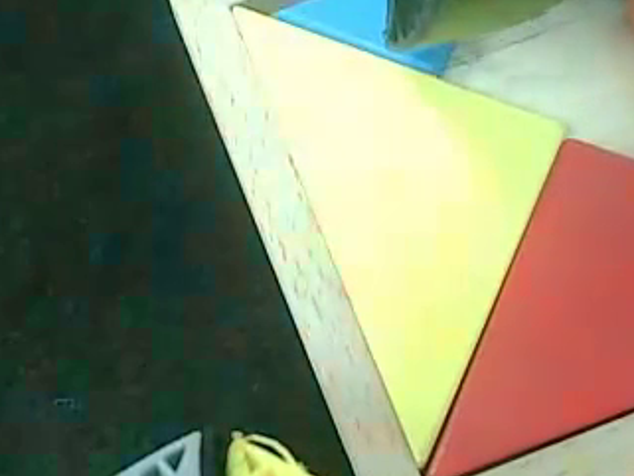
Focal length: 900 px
Say the depth of the spot at pixel (555, 36). A rough figure will do.
~0.19m
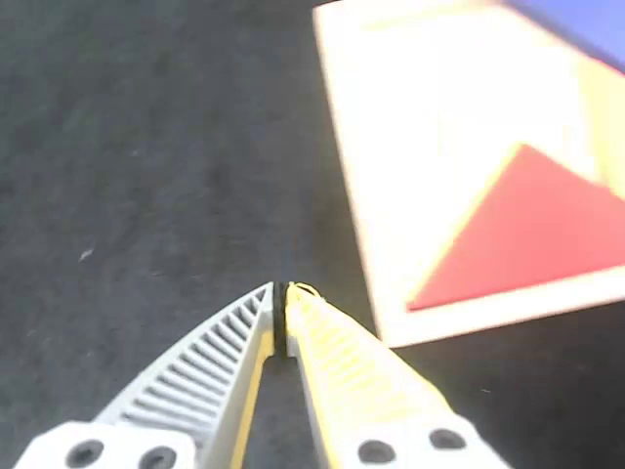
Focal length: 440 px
Say the depth of the spot at pixel (533, 355). A rough figure will do.
~0.16m
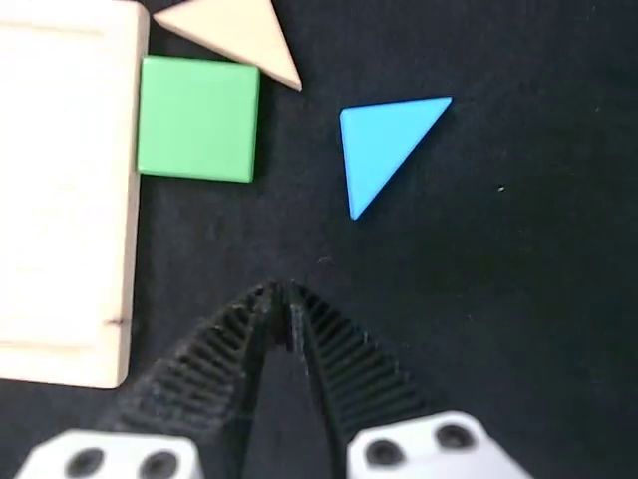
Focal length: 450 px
Say the depth of the spot at pixel (15, 224). A rough figure will do.
~0.15m
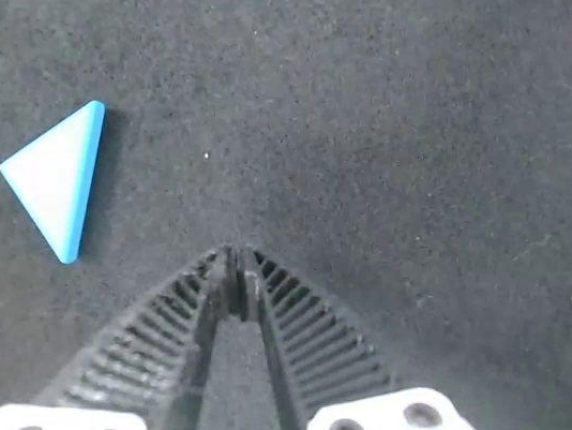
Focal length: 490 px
Say the depth of the spot at pixel (31, 234). A rough figure will do.
~0.15m
